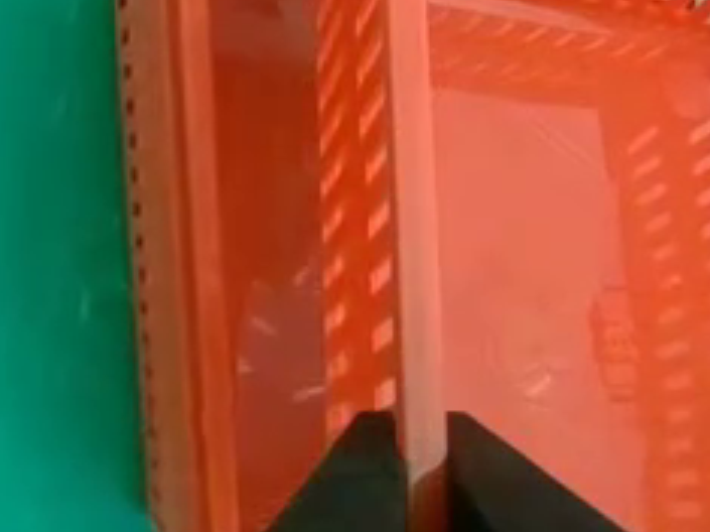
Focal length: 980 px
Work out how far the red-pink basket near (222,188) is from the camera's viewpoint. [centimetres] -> 17.1 cm
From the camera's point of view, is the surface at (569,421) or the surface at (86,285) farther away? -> The surface at (86,285)
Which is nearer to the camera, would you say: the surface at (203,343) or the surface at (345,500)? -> The surface at (345,500)
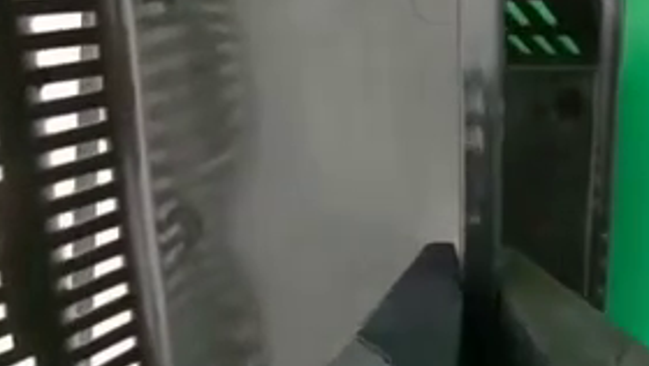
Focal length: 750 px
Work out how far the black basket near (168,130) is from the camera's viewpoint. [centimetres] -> 17.5 cm
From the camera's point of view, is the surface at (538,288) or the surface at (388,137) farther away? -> The surface at (388,137)
